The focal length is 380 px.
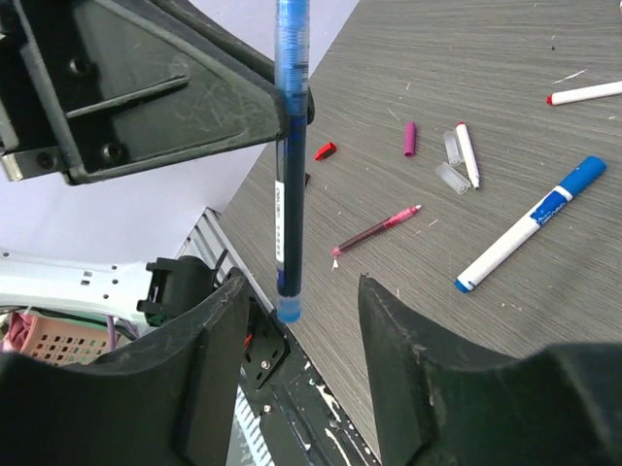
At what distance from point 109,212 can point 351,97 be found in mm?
468

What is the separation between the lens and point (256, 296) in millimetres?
540

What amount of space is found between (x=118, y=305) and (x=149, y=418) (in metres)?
0.399

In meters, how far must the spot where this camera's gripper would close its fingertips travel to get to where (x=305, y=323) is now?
0.318

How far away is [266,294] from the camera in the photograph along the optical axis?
20.90 inches

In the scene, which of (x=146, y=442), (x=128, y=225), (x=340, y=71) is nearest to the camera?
(x=146, y=442)

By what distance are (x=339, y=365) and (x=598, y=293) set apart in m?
0.235

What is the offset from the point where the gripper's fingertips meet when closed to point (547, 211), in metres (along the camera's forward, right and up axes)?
(0.146, 0.191, 0.038)

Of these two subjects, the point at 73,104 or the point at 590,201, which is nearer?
the point at 73,104

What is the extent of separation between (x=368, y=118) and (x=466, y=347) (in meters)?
0.475

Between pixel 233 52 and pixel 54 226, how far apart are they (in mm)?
676

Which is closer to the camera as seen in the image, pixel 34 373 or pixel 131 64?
pixel 34 373

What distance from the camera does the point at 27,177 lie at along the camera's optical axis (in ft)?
0.423

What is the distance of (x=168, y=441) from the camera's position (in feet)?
0.222

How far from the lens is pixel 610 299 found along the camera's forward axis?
0.258 m

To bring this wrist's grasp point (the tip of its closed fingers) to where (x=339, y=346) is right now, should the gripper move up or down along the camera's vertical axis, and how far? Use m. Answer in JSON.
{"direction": "down", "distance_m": 0.098}

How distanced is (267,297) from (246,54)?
1.415ft

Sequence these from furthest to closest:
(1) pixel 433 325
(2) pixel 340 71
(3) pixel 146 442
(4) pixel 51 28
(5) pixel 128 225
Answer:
(5) pixel 128 225 → (2) pixel 340 71 → (4) pixel 51 28 → (1) pixel 433 325 → (3) pixel 146 442

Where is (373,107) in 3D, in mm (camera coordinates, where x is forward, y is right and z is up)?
(516, 92, 177)

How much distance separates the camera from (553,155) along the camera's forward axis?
32.1 centimetres

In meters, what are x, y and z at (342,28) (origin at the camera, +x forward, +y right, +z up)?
(0.657, 0.064, 0.362)

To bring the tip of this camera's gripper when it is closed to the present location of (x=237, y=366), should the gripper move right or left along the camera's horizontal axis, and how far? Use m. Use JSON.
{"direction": "left", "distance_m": 0.020}

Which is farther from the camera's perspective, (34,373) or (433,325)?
(433,325)

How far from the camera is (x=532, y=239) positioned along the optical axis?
0.308 metres

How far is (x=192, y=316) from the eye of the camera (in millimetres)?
102

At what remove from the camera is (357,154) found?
504 millimetres

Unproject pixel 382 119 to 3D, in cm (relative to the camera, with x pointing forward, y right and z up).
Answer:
(49.4, 9.9, 15.3)
